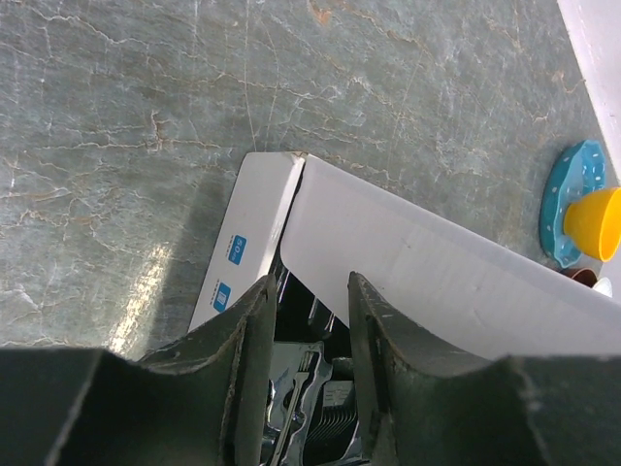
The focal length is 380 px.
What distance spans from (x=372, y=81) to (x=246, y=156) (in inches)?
5.07

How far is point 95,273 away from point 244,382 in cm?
16.0

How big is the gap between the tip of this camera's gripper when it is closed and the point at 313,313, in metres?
0.090

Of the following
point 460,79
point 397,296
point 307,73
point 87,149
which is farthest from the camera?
point 460,79

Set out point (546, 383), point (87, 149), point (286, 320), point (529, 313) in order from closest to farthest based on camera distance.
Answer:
point (546, 383) → point (529, 313) → point (87, 149) → point (286, 320)

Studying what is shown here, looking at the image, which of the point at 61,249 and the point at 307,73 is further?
the point at 307,73

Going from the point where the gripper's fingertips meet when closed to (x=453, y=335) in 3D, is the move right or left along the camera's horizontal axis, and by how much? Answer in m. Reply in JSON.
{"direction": "right", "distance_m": 0.047}

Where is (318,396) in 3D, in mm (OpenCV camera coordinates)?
(2, 109, 255)

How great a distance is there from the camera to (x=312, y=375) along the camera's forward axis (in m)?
0.247

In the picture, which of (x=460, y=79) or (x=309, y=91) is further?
(x=460, y=79)

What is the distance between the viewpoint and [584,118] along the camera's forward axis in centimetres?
58.9

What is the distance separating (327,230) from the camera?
0.587 feet

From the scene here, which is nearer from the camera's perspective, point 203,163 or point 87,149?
point 87,149

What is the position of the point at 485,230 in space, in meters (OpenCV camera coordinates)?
(0.205, -0.005, 0.458)

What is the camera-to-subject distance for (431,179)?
371 millimetres

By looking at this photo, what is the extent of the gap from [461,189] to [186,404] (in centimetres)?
40.2

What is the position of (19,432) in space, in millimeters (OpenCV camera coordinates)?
(-24, 16, 30)

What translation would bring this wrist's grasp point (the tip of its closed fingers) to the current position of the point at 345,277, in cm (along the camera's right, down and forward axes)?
(1.5, 0.0, 1.7)

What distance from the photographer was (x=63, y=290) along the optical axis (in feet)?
0.639

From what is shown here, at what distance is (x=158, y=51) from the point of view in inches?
7.92

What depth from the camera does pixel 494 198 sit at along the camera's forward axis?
0.457 metres

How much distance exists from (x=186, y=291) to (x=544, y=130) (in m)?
0.505

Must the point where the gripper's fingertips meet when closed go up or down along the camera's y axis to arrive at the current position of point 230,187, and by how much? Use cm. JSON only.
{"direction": "up", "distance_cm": 4.8}

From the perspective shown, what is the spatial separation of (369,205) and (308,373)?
5.21 inches

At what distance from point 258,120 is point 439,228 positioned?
153 mm

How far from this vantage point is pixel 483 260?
0.122 meters

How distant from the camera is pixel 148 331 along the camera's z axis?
226 mm
